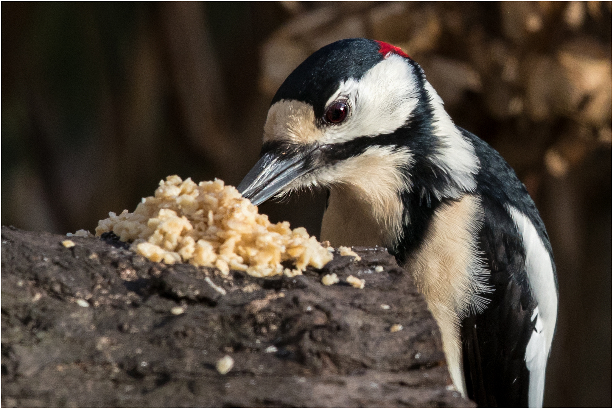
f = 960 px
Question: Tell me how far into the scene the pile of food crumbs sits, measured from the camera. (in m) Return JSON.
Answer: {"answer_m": 0.253}

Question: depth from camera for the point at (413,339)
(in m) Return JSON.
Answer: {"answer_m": 0.238}

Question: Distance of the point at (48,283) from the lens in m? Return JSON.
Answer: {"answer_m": 0.235}

